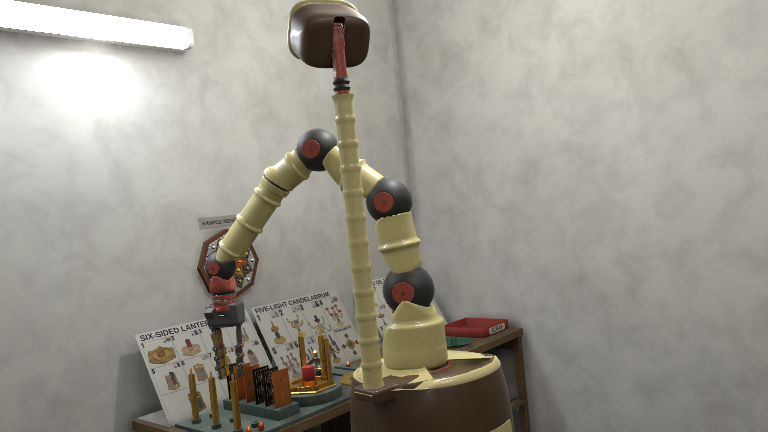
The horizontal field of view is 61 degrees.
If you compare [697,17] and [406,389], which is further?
[697,17]

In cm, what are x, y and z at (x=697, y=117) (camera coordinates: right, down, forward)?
(109.4, -34.4, 229.2)

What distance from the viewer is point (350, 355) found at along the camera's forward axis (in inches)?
98.45

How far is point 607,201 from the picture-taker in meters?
2.526

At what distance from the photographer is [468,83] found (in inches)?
113.84

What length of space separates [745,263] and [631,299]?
0.421 metres

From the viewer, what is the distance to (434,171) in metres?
3.051

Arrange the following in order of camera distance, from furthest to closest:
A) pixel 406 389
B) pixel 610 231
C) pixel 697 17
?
pixel 610 231 → pixel 697 17 → pixel 406 389

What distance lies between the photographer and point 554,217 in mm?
2675

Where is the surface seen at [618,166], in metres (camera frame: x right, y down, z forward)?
(0.888, -0.187, 2.487)

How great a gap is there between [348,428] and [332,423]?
0.280 ft

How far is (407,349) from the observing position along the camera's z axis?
1556mm

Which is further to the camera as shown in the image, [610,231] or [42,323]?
[610,231]

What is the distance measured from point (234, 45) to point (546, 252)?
4.849 ft

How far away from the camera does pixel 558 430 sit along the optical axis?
8.996ft

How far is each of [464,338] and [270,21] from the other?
1472mm

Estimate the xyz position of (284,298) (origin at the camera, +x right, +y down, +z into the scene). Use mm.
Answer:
(-382, 317, 2522)

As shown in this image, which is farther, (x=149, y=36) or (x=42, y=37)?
(x=149, y=36)

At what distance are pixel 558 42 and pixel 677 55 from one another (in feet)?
1.520

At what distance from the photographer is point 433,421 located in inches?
55.84

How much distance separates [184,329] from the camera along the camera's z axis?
2.122 m

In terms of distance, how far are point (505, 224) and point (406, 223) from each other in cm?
132.0

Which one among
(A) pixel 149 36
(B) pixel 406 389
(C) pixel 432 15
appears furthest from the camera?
(C) pixel 432 15
